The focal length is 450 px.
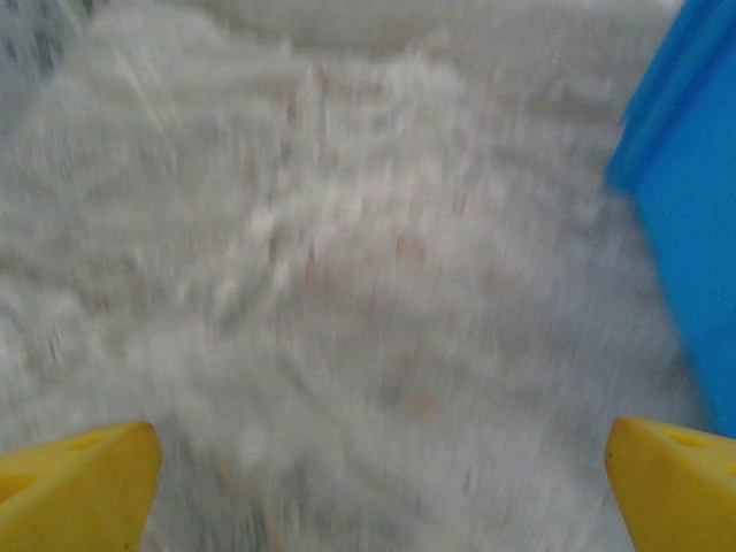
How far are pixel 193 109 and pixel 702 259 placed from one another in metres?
0.265

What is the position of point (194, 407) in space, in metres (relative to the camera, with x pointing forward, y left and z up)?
(0.179, 0.071, -0.052)

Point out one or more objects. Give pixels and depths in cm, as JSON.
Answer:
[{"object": "blue containers", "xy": [690, 219], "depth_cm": 16.9}]

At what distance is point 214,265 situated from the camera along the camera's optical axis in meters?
0.212

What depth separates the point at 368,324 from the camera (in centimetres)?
19.4

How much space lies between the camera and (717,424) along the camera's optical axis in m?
0.163

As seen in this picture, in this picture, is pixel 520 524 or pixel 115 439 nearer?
pixel 115 439

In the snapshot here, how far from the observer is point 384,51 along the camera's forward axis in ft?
0.938

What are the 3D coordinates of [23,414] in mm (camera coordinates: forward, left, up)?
(180, 141, -56)

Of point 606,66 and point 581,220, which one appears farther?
point 606,66

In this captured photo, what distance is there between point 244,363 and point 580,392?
136mm

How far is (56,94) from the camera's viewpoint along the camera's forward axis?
27.8 centimetres

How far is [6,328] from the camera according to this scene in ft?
0.655

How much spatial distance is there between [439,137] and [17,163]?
0.236 metres

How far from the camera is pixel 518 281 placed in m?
0.201

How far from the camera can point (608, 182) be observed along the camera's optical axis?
223 mm

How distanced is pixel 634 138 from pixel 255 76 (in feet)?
0.703

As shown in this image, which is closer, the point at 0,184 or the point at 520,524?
the point at 520,524
